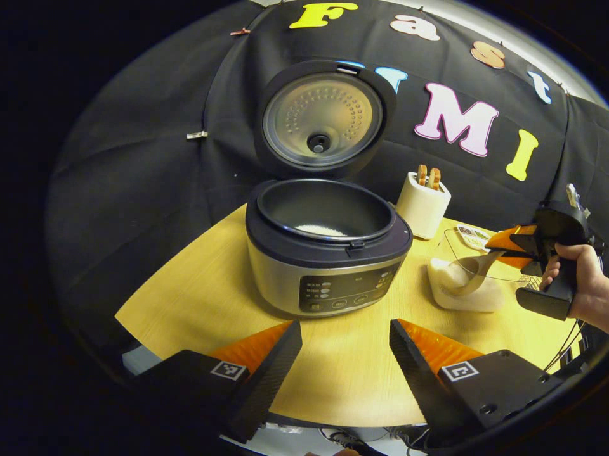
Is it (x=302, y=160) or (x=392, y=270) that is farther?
(x=302, y=160)

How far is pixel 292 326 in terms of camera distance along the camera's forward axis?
133 millimetres

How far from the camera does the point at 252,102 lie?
68.1 cm

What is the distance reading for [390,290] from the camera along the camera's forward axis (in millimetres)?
340

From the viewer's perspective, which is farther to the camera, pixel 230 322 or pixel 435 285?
pixel 435 285

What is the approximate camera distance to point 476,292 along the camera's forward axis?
10.99 inches

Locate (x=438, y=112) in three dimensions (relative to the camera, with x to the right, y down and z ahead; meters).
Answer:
(0.477, -0.519, 0.529)

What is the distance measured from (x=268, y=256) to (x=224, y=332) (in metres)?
0.164

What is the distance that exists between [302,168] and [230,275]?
10.12 inches

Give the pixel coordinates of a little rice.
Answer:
(317,230)

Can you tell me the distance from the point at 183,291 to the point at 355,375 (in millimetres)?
312

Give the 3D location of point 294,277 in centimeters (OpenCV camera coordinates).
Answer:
(-1.2, 5.9, 21.0)

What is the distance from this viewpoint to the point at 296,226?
0.399 meters

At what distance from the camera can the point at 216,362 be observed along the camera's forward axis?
0.239 feet

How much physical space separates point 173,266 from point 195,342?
0.629ft

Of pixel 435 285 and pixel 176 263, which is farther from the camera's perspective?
pixel 176 263

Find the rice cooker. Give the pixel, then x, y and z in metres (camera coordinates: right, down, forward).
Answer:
(327, 266), at (0.022, 0.044, 0.200)

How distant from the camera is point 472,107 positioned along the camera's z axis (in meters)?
0.452

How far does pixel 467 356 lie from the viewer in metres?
0.058

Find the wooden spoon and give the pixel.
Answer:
(476, 272)
